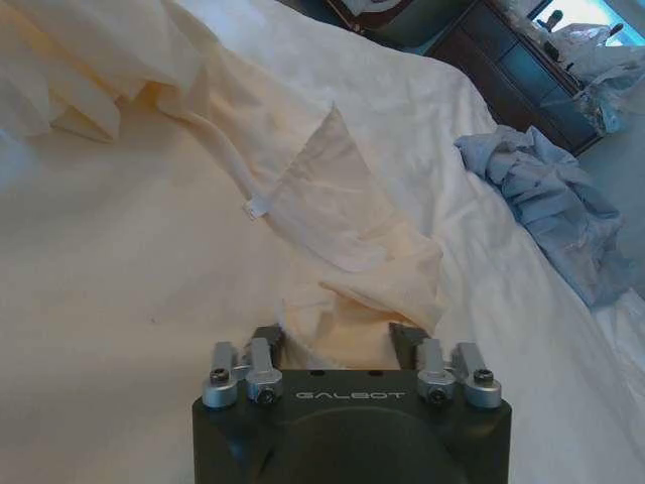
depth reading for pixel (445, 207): 20.0 inches.
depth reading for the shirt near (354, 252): 12.7 inches.
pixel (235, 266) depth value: 9.6 inches.
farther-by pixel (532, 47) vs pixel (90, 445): 85.6 inches.
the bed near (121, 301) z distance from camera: 7.4 inches.
